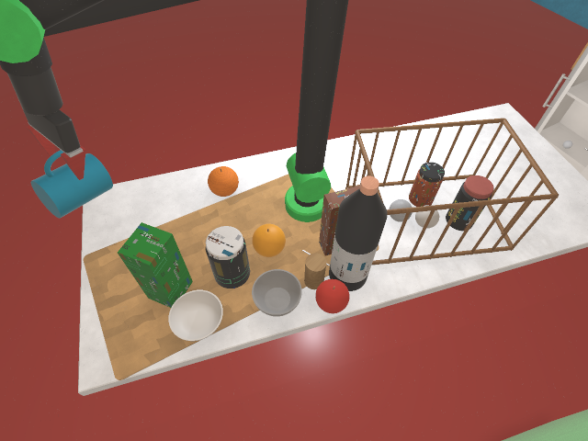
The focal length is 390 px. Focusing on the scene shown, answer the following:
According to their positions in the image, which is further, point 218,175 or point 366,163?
point 218,175

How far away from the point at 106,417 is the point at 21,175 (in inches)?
58.32

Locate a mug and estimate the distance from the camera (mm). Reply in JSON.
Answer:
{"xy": [68, 186], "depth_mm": 720}

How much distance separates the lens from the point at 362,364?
156.6cm

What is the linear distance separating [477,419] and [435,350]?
0.276 m

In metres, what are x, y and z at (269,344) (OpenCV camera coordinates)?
(-0.101, 0.514, 1.613)

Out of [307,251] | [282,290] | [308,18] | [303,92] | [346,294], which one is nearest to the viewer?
[308,18]

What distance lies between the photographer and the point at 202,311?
83.0cm

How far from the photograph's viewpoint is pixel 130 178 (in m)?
2.162

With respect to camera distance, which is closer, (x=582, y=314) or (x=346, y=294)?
(x=346, y=294)

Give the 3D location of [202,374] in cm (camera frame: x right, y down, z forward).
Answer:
(-36.3, 61.1, 153.9)

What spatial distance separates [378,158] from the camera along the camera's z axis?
1.120 m

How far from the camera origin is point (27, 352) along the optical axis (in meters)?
1.586

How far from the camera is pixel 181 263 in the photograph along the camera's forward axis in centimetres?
79.7

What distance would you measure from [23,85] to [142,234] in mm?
295

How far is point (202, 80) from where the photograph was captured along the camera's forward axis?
8.933ft

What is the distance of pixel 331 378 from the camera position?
153.4 centimetres

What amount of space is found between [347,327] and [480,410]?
0.574 m

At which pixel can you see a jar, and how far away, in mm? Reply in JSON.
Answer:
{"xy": [228, 256], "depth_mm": 762}

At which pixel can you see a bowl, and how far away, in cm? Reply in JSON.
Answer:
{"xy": [277, 292], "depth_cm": 85.9}
